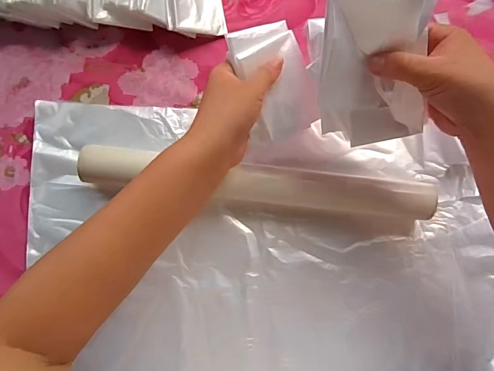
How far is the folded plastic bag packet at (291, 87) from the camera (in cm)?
33.1
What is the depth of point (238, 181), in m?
0.351
